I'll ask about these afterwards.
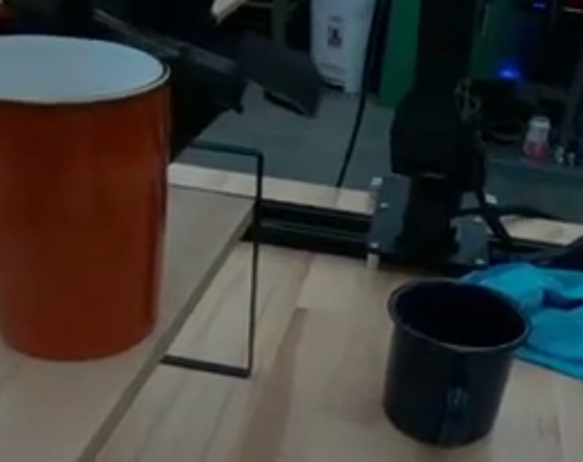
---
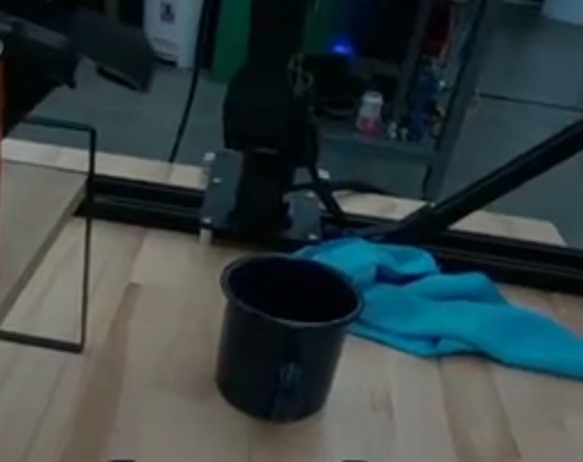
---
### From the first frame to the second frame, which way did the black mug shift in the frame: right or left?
left

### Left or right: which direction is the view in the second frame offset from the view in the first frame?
right

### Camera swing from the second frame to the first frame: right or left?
left

